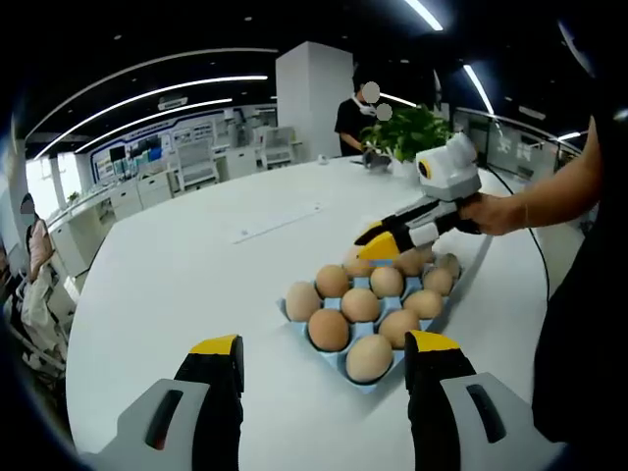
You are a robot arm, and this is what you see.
Query: For the log: distance between the white power strip at x=275, y=223 and the blue egg tray at x=334, y=359? (Unit: mm)
Result: 369
Query: For the log: distance between the potted plant at x=412, y=128 and the white table at x=177, y=285? (Unit: mm)
Result: 872
Query: For the log: distance between pixel x=294, y=344 and pixel x=241, y=208? (Unit: mm)
Result: 467
Query: For the log: distance between pixel x=178, y=242 and pixel x=351, y=308? (Unit: mm)
Result: 440
Query: For the log: distance between pixel x=364, y=271 and pixel x=282, y=171? (Unit: mm)
Result: 843
Query: How much distance separates the camera from the blue egg tray at x=334, y=359? (Unit: mm)
Result: 166
